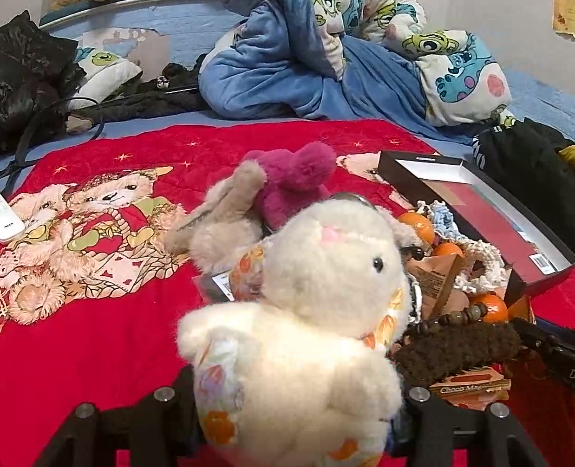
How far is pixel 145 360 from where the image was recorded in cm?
15.5

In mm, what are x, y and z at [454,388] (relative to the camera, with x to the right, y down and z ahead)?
(109, 98, 141)

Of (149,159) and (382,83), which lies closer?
(149,159)

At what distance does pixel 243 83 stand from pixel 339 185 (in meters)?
0.476

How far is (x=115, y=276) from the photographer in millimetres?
211

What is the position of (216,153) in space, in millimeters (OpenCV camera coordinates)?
(-123, -141, 470)

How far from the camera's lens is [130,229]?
0.271m

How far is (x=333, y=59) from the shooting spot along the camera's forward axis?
2.366ft

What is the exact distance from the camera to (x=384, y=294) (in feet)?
0.279

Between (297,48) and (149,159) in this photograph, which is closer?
(149,159)

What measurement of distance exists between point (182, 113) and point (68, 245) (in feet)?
2.151

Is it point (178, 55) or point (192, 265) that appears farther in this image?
point (178, 55)

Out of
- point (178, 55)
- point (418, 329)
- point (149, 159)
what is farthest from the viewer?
point (178, 55)

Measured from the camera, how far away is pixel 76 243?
0.238 m

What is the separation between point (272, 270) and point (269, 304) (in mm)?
10

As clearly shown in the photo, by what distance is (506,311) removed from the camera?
0.542 feet

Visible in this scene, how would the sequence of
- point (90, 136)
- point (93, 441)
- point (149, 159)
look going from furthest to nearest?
point (90, 136) → point (149, 159) → point (93, 441)

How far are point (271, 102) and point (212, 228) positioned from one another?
1.984 ft

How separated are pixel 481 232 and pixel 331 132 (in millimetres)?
402

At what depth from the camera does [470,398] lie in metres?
0.134

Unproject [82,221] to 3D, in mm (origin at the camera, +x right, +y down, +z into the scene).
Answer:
(-240, -21, 270)

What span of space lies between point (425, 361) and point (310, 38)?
31.31 inches

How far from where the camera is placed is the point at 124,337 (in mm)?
165
